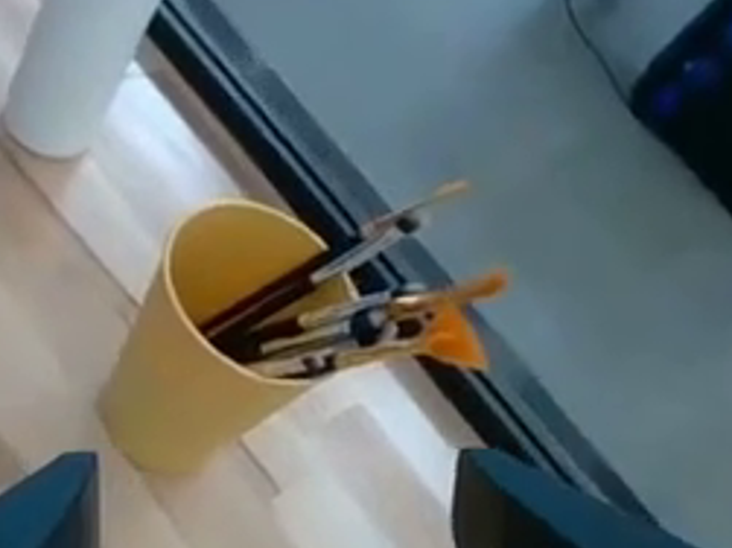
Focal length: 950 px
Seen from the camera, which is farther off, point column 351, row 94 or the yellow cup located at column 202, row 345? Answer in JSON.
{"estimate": "point column 351, row 94"}
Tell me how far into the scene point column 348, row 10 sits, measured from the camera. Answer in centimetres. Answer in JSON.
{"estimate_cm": 234.3}
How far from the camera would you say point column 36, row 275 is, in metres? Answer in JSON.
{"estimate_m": 0.426}
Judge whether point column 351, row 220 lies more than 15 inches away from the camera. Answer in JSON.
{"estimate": true}
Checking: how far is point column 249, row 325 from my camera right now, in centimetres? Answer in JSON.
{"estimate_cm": 38.9}
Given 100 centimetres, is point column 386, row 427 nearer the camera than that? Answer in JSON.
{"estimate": true}
